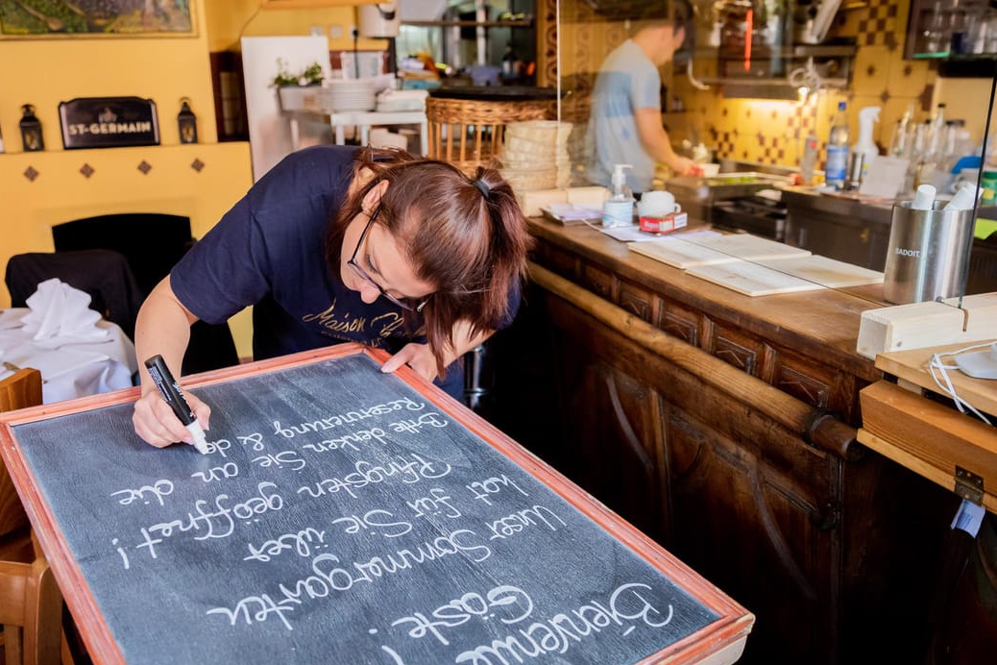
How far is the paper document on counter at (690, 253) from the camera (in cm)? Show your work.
Edge pixels: (628, 244), (738, 259)
Real size ≈ 30.1 cm
Size in the image = √((738 − 628)² + (259 − 244)²) = 111 px
Focal length ≈ 820 px
Distance = focal length × real size / size in the image = 820 × 30.1 / 111 = 222.4 cm
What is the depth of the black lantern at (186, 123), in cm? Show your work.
Edge pixels: (184, 97), (189, 144)
Real size ≈ 29.9 cm
Size in the image = √((189 − 184)² + (144 − 97)²) = 47 px
Distance = focal length × real size / size in the image = 820 × 29.9 / 47 = 521.7 cm
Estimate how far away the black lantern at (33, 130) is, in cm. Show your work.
Edge pixels: (27, 103), (34, 152)
Real size ≈ 29.0 cm
Size in the image = √((34 − 27)² + (152 − 103)²) = 49 px
Distance = focal length × real size / size in the image = 820 × 29.0 / 49 = 485.3 cm
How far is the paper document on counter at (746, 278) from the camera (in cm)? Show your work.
Edge pixels: (685, 270), (823, 288)
Real size ≈ 33.2 cm
Size in the image = √((823 − 685)² + (288 − 270)²) = 139 px
Distance = focal length × real size / size in the image = 820 × 33.2 / 139 = 195.9 cm
